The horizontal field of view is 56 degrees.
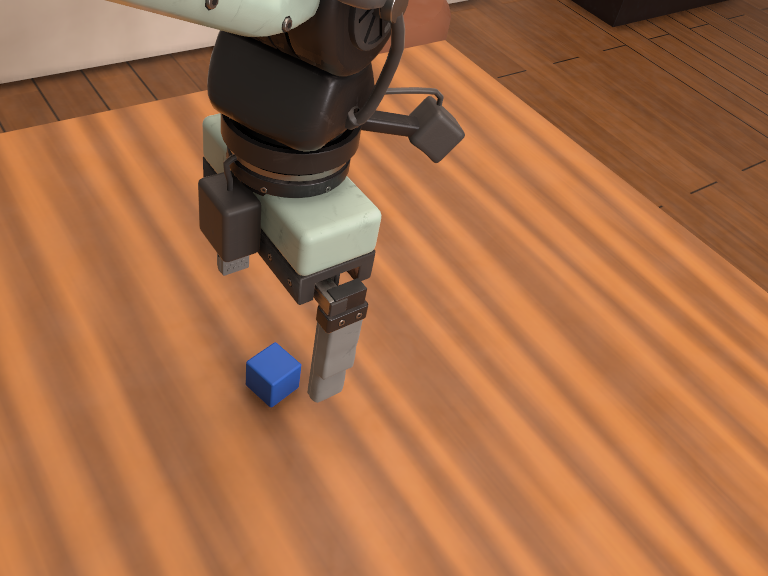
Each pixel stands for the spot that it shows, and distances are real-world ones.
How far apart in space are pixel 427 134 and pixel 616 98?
239.4 cm

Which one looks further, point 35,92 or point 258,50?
point 35,92

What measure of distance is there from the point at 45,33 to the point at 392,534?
2.010 metres

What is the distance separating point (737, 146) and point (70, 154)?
7.699 ft

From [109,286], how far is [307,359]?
17.8 cm

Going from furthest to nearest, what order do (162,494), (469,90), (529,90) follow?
(529,90), (469,90), (162,494)

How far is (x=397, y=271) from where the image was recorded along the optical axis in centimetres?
66.8

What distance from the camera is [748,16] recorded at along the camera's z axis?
3.286 meters

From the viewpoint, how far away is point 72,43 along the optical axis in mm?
2091

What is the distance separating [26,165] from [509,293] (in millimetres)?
472

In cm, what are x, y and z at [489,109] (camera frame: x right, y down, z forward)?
(12.9, -21.9, 88.9)

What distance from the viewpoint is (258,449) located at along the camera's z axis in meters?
0.520

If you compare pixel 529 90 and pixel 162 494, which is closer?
pixel 162 494

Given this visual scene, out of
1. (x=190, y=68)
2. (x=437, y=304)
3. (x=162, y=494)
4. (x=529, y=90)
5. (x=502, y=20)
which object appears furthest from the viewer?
(x=502, y=20)

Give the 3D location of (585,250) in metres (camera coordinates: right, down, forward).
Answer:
(0.203, -0.038, 0.731)

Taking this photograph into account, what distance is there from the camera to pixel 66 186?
677mm

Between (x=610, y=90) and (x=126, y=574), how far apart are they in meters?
2.525

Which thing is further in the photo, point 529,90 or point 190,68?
point 529,90

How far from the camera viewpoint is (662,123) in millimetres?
2498

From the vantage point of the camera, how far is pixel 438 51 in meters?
0.970

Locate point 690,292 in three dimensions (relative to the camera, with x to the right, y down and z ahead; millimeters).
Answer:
(301, 4, 712)

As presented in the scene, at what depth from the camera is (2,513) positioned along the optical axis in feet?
1.510

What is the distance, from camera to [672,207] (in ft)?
7.097
